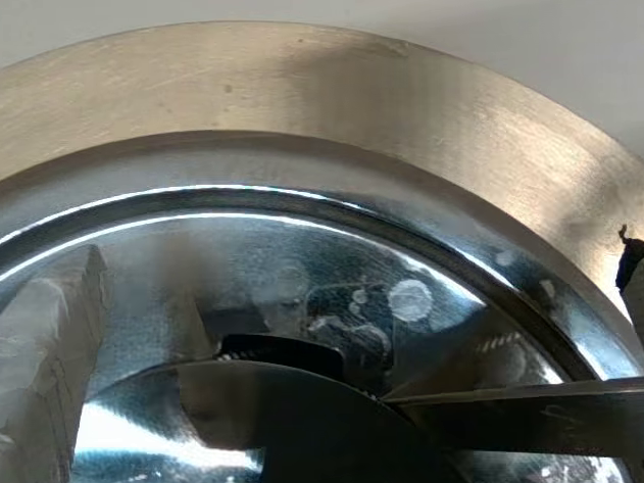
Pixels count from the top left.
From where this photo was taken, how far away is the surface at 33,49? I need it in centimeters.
about 17.5 cm
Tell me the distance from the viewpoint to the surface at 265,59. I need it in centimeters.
about 16.0 cm
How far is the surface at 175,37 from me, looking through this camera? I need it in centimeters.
about 16.1 cm
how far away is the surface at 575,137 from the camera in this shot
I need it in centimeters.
about 15.4 cm
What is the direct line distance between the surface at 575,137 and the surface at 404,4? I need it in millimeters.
about 53 mm
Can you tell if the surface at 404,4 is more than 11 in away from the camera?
no
